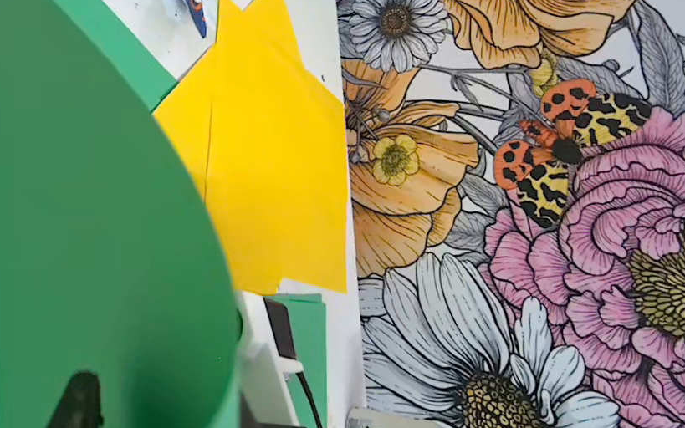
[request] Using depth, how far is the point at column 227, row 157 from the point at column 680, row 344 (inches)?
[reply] 18.9 in
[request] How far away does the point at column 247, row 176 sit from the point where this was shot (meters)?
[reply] 0.491 m
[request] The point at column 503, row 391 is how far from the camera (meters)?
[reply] 0.756 m
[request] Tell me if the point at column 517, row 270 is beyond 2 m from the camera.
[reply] No
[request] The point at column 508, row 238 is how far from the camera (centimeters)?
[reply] 74.3 cm
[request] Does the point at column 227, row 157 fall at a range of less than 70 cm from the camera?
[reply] Yes
